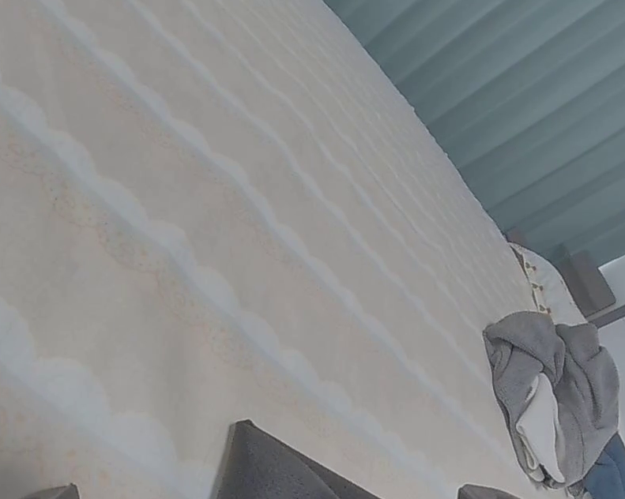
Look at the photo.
> What's the camera depth reading for the point at 457,144? Roughly is fine.
1480 millimetres
> How far away does the point at 345,76 sit from the point where this was shot? Roughly is fine.
642 millimetres
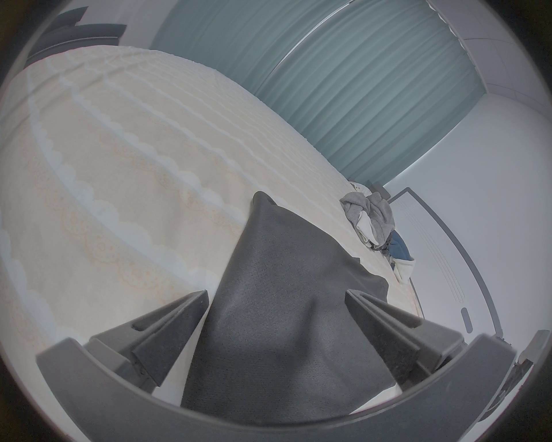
> What's the camera depth reading for the point at 305,107? Roughly is fine.
1178 millimetres
> How far away does the point at 168,220 sit from the point where this was shot? Roughly is fine.
99 millimetres
